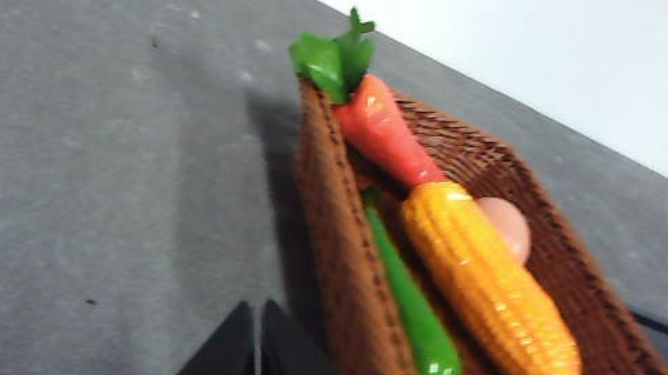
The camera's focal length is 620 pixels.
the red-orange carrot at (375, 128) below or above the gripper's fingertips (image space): above
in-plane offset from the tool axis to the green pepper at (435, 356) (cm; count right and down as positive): [+7.8, +10.6]
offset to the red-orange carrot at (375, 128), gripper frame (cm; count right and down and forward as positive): [+7.2, +4.3, +26.9]
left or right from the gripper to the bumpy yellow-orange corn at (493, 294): right
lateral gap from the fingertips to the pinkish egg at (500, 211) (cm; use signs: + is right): +15.7
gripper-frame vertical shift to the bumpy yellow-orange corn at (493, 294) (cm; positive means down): +10.8
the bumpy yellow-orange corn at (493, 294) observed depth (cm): 33.1
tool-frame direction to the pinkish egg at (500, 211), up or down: down
